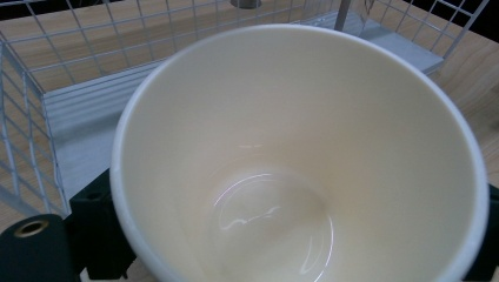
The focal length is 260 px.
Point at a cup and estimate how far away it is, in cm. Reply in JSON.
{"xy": [294, 146], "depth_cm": 12.9}
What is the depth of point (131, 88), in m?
0.233
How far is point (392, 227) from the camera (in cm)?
8.5
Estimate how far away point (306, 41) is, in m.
0.093
